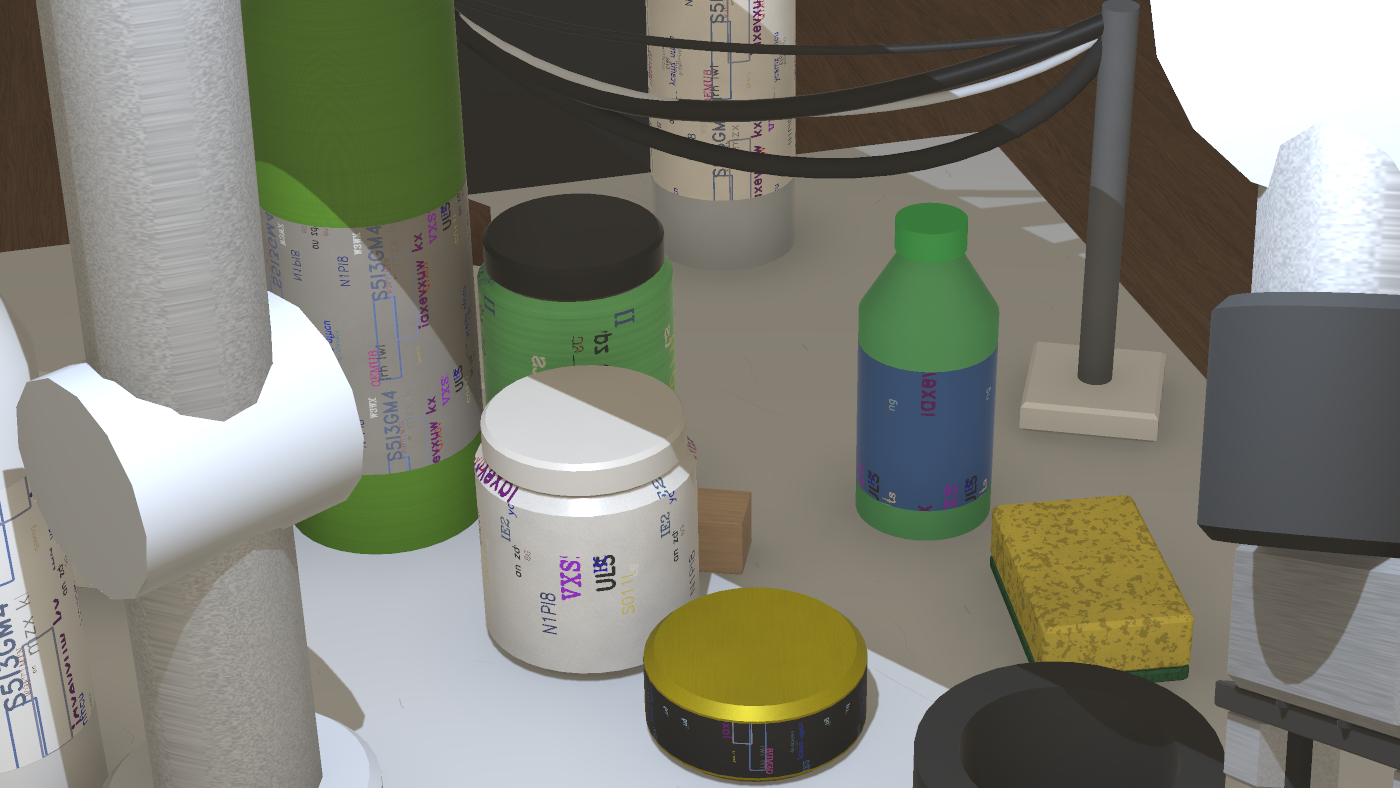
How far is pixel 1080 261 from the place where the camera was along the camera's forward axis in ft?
4.210

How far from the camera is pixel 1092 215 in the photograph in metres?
1.101

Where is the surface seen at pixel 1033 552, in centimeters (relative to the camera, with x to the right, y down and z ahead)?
(13.4, 6.4, 99.2)

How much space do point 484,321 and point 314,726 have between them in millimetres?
230

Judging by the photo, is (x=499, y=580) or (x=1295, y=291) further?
(x=499, y=580)

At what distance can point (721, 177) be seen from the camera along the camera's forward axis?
1.255 metres

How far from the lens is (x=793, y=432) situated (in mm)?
1137

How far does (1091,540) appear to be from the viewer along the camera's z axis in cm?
99.8

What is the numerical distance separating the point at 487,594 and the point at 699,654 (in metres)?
0.103

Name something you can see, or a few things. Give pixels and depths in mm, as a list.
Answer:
- sponge (1091, 587): 969 mm
- cube (724, 530): 1026 mm

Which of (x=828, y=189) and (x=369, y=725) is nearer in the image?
(x=369, y=725)

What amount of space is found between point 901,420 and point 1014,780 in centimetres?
18.5

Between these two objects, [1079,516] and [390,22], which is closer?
[390,22]

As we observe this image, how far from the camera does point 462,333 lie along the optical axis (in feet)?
3.380

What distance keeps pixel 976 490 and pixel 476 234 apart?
1.146 feet

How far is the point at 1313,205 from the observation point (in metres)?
0.490

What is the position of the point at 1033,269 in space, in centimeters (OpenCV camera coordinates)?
(17.3, -6.5, 127.6)

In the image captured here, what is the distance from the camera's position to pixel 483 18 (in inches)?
86.05
